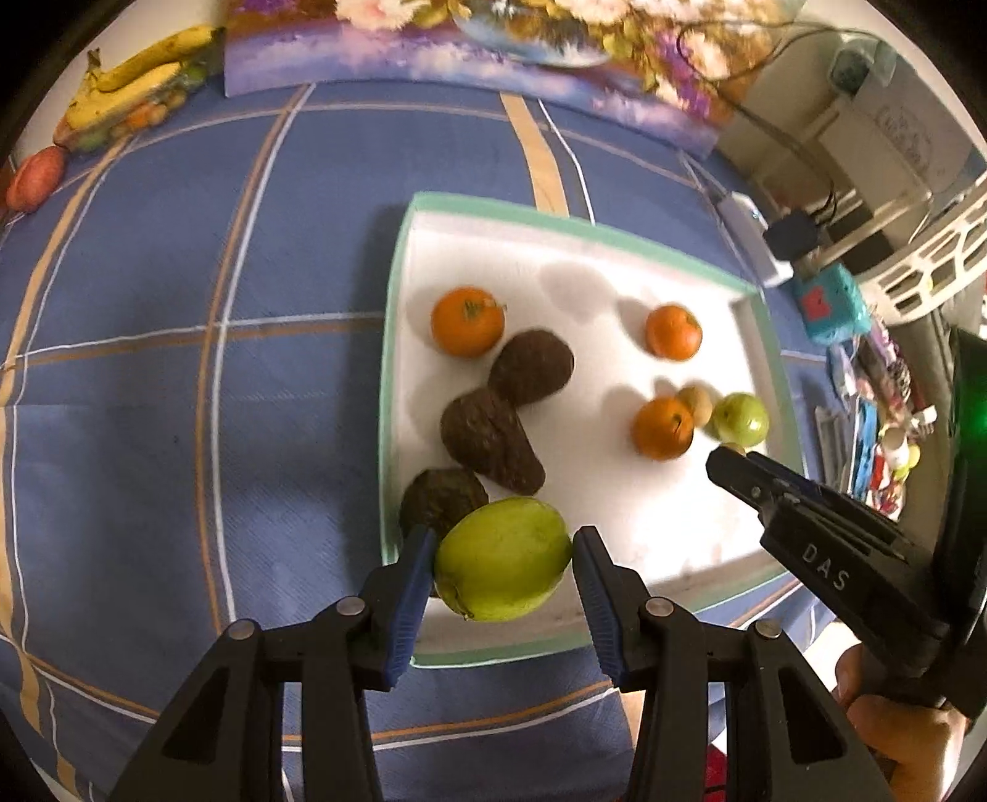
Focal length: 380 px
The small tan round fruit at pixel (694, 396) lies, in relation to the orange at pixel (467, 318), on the right side of it in the image.
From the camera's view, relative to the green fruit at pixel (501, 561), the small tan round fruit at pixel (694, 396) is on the right.
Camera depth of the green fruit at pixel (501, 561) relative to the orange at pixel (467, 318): closer.
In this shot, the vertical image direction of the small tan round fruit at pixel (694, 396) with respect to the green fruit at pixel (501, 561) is up.
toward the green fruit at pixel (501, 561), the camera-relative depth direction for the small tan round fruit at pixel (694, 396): closer
